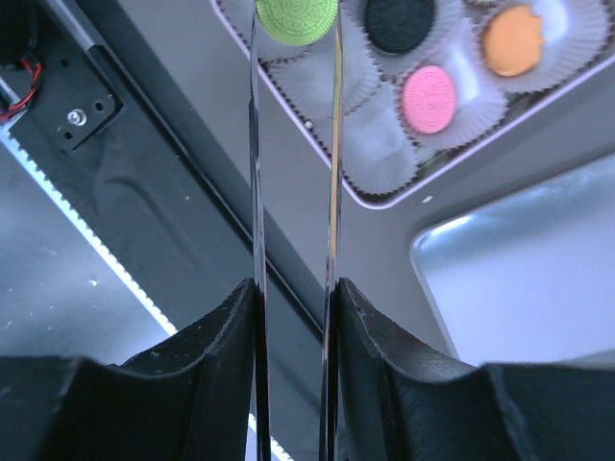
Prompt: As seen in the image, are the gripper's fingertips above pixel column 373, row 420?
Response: Yes.

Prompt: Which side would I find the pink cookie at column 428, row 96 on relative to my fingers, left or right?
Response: To bring the tool in line with the pink cookie at column 428, row 96, nudge it right.

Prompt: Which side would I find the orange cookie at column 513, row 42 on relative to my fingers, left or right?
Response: To bring the tool in line with the orange cookie at column 513, row 42, nudge it right.

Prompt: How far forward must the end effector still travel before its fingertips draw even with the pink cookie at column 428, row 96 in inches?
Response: Along the gripper's pointing direction, the pink cookie at column 428, row 96 lies ahead of the fingertips by 5.8 inches.

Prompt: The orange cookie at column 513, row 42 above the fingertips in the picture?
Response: Yes.

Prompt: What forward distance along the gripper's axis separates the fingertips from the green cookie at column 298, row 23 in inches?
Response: Moving straight along its axis, the tool tip reaches the level of the green cookie at column 298, row 23 after 4.9 inches.

